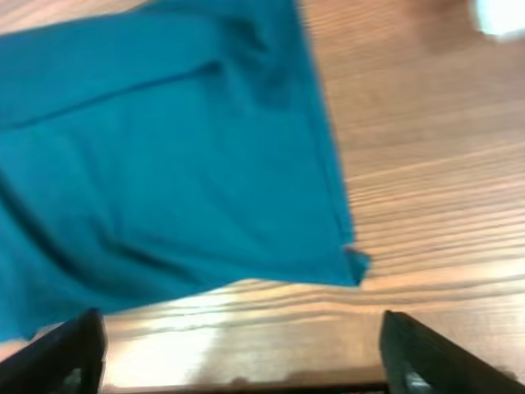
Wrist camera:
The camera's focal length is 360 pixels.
[request] How far past the fingertips, in the pointing direction, is the blue fabric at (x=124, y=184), in centimetres?
[reply] 30.5
[request] Is the blue fabric leftward or rightward of the gripper?
[reply] left
